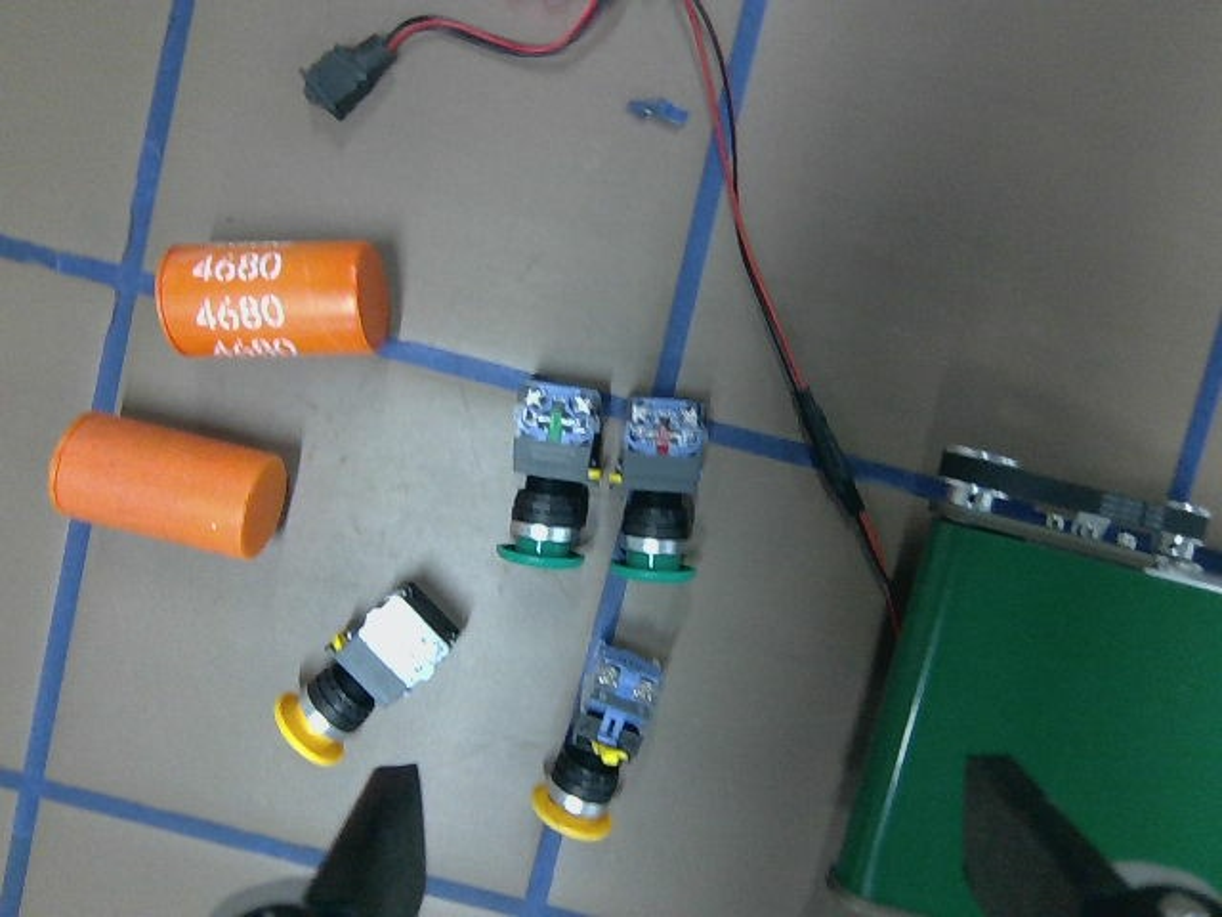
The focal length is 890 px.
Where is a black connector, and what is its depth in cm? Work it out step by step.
Position in the image: (340, 77)
Endpoints: (314, 104), (381, 36)
Apparent size = √((381 − 314)² + (104 − 36)²) = 95 px
Physical size ≈ 4.1 cm
Distance = focal length × physical size / apparent size = 890 × 4.1 / 95 = 38.4 cm
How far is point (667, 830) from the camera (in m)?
0.420
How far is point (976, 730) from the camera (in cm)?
33.9
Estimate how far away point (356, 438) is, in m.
0.402
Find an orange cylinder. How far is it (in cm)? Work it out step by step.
Position in the image: (210, 495)
Endpoints: (154, 535), (179, 431)
Apparent size = √((179 − 154)² + (535 − 431)²) = 107 px
Physical size ≈ 4.4 cm
Distance = focal length × physical size / apparent size = 890 × 4.4 / 107 = 36.6 cm
